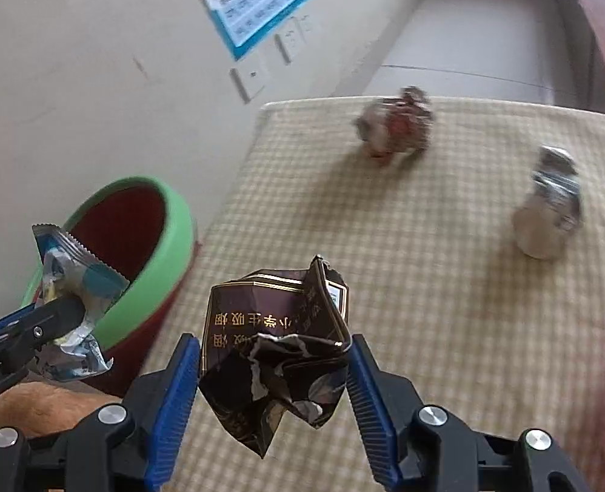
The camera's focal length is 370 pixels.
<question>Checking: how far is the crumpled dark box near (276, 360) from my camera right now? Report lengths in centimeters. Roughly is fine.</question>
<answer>Looks like 10 cm.</answer>
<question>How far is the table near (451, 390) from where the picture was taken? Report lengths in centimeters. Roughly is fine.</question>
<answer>21 cm, roughly.</answer>
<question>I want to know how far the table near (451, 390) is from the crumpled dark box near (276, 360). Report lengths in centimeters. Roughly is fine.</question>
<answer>About 16 cm.</answer>
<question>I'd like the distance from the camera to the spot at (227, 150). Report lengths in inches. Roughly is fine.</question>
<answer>Maybe 30 in.</answer>
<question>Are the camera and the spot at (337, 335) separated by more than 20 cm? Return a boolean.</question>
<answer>False</answer>
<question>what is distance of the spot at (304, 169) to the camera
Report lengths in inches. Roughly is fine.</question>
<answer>About 14 in from the camera.</answer>
